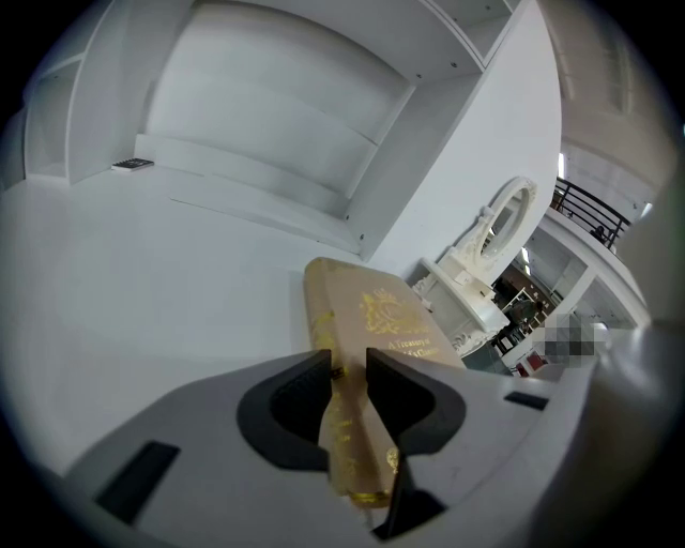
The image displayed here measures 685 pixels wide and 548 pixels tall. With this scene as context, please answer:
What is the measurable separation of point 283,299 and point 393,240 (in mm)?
611

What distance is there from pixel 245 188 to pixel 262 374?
0.433 meters

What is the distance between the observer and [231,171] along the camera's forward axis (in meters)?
0.337

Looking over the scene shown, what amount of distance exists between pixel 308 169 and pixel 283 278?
378 mm

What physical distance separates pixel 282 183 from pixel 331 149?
0.173m

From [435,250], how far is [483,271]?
649 millimetres

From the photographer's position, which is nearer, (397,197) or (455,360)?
(455,360)

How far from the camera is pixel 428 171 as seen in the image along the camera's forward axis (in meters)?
0.262

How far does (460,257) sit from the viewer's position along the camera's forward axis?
0.809 meters

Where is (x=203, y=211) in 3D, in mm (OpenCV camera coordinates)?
(-234, -103, 208)

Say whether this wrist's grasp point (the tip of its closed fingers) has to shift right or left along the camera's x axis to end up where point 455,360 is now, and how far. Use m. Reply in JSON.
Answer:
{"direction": "right", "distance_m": 0.113}

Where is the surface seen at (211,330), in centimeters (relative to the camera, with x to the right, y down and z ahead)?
(-11.0, 4.7, 10.6)

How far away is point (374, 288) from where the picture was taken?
196 millimetres

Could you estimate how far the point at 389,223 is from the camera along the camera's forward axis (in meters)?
0.326

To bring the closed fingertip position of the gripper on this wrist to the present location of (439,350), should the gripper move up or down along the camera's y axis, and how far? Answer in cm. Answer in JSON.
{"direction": "down", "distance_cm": 3.3}

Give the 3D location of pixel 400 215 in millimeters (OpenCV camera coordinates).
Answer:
(116, -119, 314)

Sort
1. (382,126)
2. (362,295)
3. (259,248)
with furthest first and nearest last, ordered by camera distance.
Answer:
(382,126) → (259,248) → (362,295)

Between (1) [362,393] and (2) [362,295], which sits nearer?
(1) [362,393]

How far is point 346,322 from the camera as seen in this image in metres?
0.131

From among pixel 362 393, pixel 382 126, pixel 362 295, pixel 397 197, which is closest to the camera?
pixel 362 393

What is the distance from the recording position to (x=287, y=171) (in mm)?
396

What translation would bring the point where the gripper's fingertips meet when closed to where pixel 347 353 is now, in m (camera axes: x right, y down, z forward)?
(-0.006, 0.007, 0.003)

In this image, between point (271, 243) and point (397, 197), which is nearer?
point (271, 243)

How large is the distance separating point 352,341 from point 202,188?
404 mm

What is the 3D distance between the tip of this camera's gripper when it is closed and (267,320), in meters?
0.090

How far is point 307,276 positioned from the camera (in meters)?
0.191

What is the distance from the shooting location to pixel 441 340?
17.1 cm
